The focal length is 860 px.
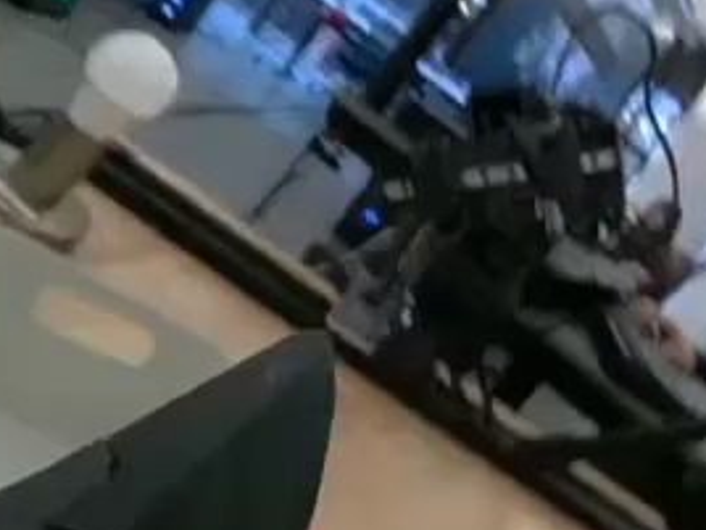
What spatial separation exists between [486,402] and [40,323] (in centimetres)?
49.3

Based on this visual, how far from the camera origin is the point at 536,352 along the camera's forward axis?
108.8 cm

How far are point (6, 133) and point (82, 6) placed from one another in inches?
188.10

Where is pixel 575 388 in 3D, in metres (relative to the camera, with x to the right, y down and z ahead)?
(0.286, 0.159, 1.073)

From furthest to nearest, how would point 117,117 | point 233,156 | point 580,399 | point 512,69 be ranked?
point 233,156, point 512,69, point 580,399, point 117,117

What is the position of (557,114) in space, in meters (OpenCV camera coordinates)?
(0.158, -0.116, 0.640)

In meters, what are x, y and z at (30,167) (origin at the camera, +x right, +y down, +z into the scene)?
(-0.213, -0.067, 0.624)

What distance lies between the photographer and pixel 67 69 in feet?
14.777

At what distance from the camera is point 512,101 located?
64.4cm

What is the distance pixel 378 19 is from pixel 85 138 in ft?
14.325

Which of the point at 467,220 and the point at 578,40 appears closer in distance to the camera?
the point at 467,220

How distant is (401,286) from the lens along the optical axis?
81.1cm

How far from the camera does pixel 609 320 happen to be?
1.105m

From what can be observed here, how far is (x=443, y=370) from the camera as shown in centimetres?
81.3

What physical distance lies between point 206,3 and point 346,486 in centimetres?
481.7

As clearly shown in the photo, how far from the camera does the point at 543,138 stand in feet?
1.920

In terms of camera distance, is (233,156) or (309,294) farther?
(233,156)

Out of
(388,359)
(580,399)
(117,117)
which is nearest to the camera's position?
(117,117)

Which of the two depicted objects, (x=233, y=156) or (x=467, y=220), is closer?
(x=467, y=220)

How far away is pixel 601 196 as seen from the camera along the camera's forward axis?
588 mm

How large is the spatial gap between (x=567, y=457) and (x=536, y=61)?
2.336 ft

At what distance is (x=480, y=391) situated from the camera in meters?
0.841

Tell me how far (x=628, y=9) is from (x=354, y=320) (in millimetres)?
903
